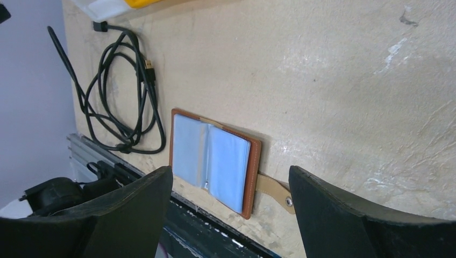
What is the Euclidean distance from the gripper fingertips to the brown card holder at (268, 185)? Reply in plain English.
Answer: 12.7 centimetres from the fingertips.
